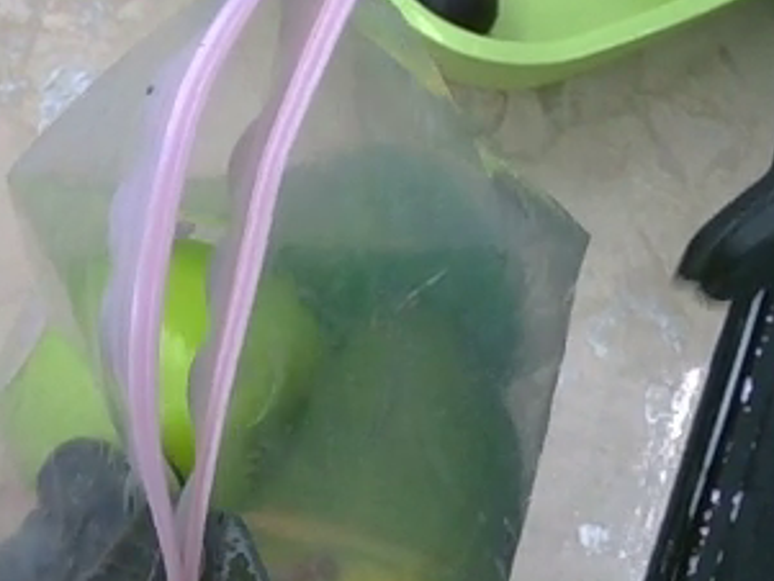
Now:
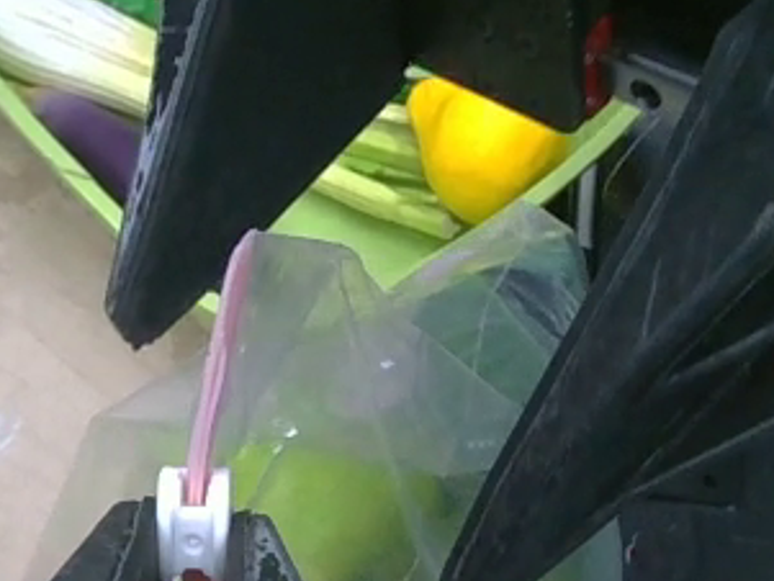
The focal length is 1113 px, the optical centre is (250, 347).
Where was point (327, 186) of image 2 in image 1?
out of view
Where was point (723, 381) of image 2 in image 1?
moved
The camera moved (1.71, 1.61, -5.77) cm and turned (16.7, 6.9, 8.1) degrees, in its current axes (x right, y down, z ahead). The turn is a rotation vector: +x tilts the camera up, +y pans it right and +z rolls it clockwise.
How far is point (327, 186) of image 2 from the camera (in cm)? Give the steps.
In image 1: out of view, so can't triangulate
Depth by eye ≈ 55.4 cm
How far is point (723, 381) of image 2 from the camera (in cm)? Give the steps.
In image 1: it moved, so can't triangulate
Depth by eye ≈ 14.8 cm
